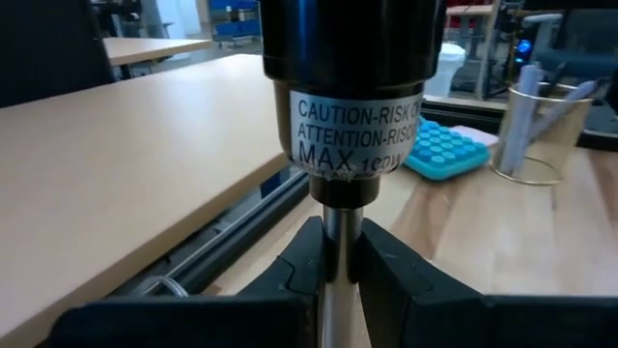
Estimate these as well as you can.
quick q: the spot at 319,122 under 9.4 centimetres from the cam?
yes
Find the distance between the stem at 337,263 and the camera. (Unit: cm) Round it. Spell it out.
nine centimetres
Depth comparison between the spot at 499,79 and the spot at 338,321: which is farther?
the spot at 499,79
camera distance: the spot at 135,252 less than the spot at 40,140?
yes
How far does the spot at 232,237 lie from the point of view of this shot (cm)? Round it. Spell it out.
twenty-eight centimetres
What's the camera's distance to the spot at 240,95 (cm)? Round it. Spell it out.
seventy-five centimetres
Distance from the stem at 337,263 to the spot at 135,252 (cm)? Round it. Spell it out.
twenty-six centimetres
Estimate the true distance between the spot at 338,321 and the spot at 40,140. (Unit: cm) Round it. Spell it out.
sixty-seven centimetres
